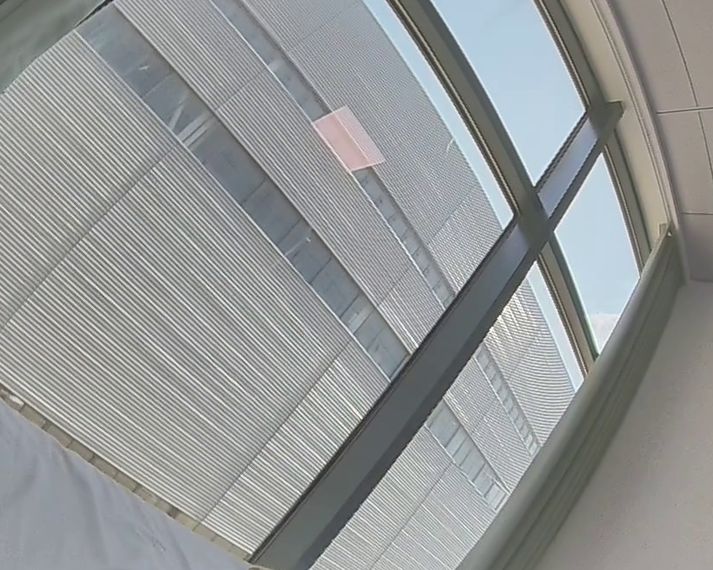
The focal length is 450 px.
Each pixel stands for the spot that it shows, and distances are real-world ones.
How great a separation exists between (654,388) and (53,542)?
2.624 m

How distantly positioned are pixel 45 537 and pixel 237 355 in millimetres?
765

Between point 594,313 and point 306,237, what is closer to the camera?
point 306,237

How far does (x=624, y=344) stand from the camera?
6.839 ft

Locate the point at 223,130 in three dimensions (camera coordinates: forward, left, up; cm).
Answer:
(113.8, 33.5, 41.3)

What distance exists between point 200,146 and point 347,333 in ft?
2.261

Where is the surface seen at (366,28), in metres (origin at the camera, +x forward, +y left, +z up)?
(1.413, -0.052, 0.839)

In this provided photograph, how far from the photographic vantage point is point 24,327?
0.846 metres

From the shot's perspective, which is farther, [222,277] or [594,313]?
[594,313]

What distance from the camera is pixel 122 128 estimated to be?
983 mm

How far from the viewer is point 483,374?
1678mm

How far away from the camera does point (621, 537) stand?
5.495 feet

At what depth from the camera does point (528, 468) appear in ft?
5.898

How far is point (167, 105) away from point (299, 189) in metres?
0.419

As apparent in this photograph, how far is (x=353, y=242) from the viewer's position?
1394 millimetres

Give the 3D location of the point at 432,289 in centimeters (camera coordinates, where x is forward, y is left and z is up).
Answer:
(161.0, -26.8, -1.2)

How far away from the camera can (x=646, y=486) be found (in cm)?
179.5

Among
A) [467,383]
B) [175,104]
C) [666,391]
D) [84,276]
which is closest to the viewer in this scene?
[84,276]

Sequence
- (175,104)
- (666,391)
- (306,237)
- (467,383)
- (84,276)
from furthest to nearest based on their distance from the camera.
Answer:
(666,391), (467,383), (306,237), (175,104), (84,276)

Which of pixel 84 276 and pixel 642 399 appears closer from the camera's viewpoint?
pixel 84 276

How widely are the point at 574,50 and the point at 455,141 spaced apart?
102.6 cm

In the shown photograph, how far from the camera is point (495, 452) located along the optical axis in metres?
1.740

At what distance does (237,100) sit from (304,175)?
10.88 inches
